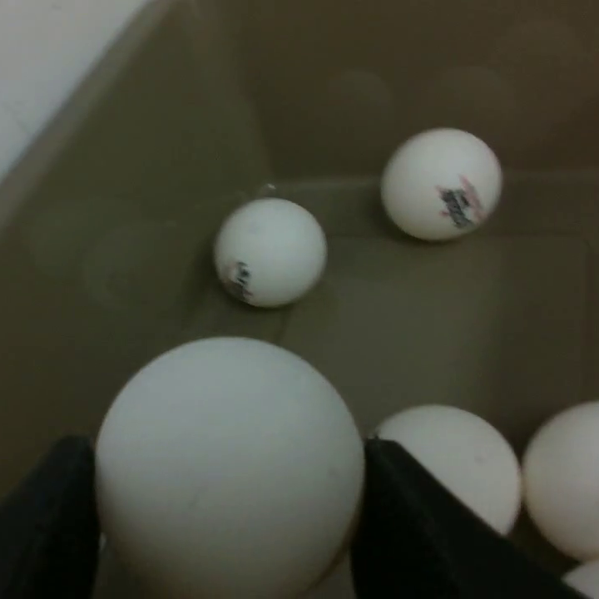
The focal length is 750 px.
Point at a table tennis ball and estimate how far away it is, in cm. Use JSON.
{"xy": [231, 443], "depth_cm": 10.4}
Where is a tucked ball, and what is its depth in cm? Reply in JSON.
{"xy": [450, 439], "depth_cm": 19.6}
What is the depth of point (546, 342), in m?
0.250
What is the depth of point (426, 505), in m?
0.094
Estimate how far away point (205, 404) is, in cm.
10.8
